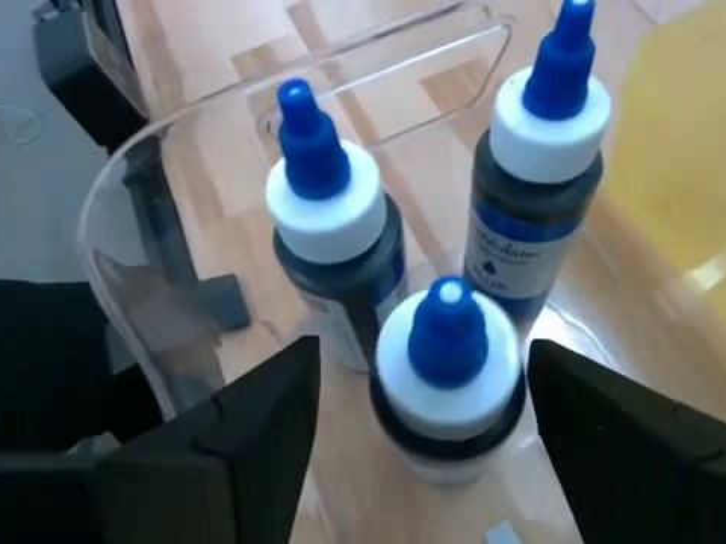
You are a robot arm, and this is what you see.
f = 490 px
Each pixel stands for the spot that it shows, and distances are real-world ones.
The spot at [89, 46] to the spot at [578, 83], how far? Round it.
22 centimeters
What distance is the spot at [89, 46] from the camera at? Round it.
22 centimeters
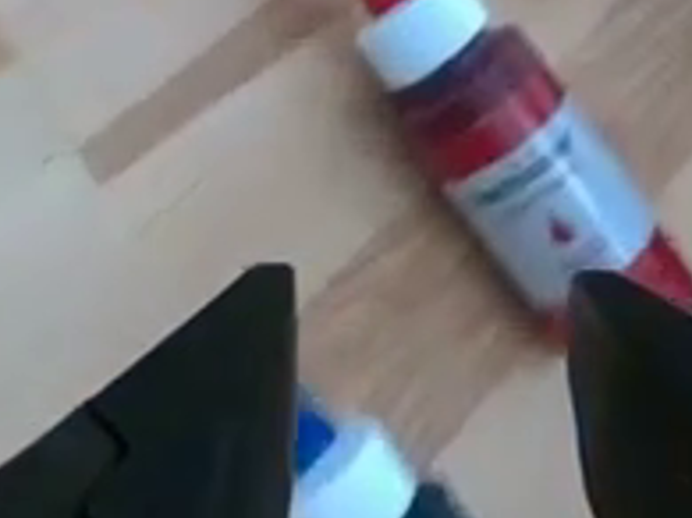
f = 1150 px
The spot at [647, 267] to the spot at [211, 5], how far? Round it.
11 centimeters
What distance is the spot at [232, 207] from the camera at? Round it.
23 centimeters
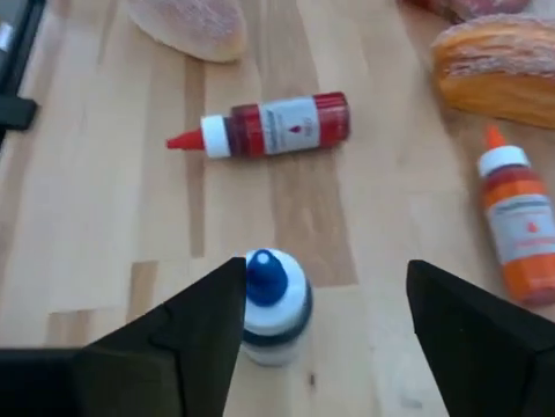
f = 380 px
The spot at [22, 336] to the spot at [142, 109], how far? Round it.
17 centimeters
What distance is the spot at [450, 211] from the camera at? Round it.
24 centimeters
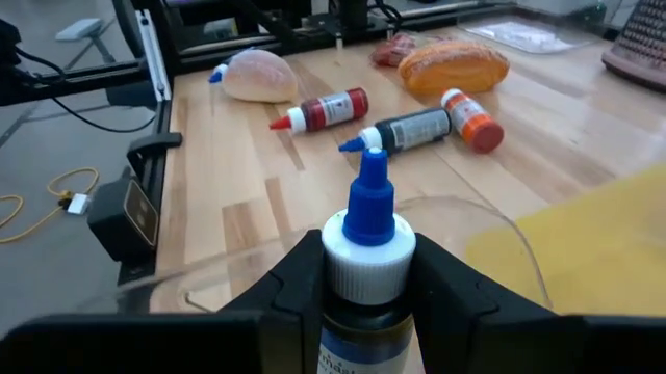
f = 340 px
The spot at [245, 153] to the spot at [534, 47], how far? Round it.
52 centimeters
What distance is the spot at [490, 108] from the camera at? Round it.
42 centimeters
